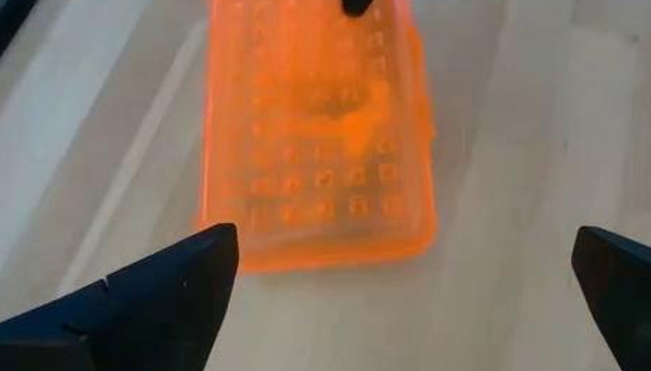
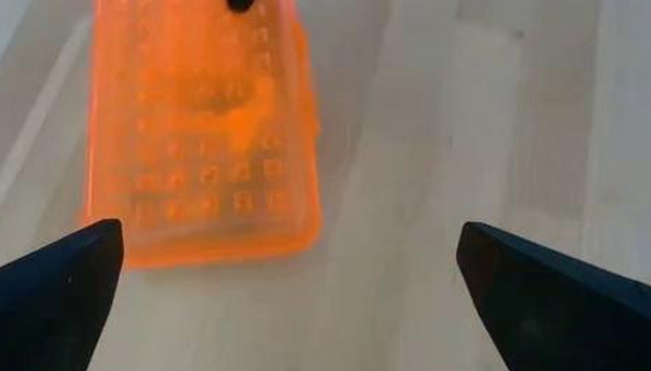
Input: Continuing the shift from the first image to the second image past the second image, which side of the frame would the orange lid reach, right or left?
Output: left
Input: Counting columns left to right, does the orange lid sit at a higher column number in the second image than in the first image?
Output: no
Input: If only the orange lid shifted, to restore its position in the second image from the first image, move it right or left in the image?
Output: left
